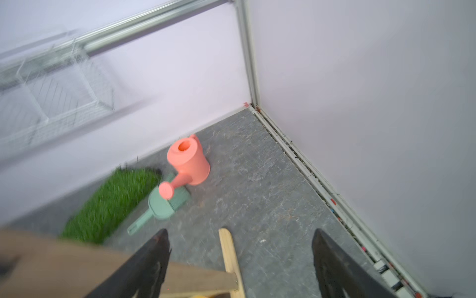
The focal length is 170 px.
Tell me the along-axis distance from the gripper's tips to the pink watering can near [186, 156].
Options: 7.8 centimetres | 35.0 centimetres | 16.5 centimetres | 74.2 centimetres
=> 35.0 centimetres
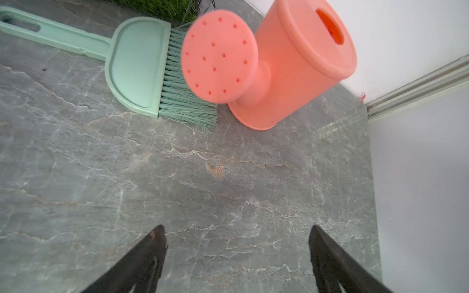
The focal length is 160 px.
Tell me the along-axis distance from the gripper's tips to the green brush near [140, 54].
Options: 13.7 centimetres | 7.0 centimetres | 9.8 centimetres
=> 13.7 centimetres
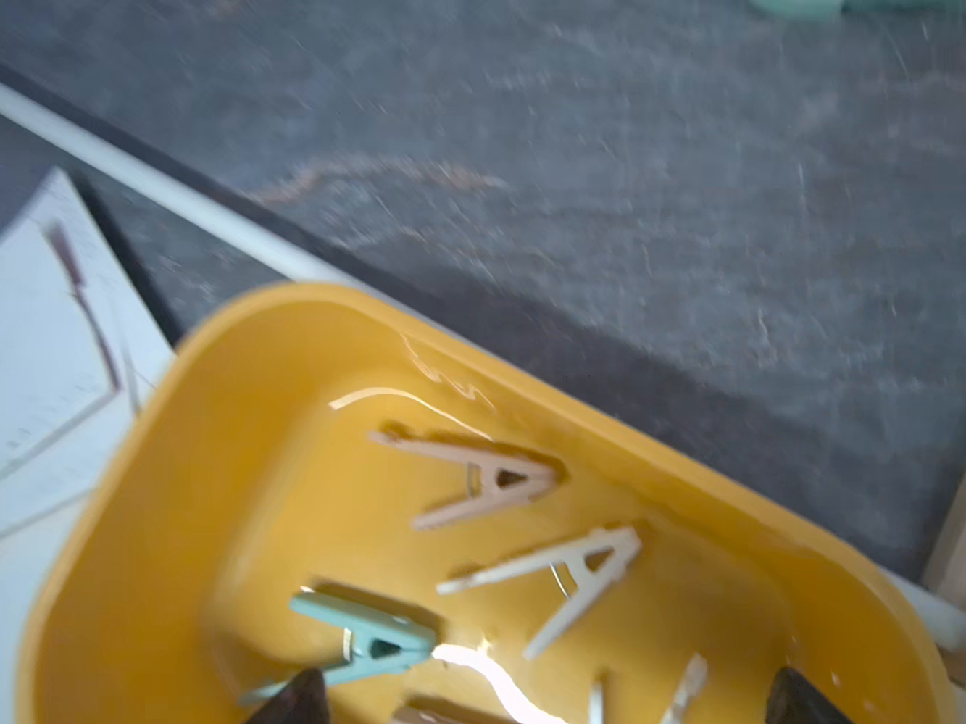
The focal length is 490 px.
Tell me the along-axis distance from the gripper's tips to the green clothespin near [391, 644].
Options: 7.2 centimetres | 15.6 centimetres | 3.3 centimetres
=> 7.2 centimetres
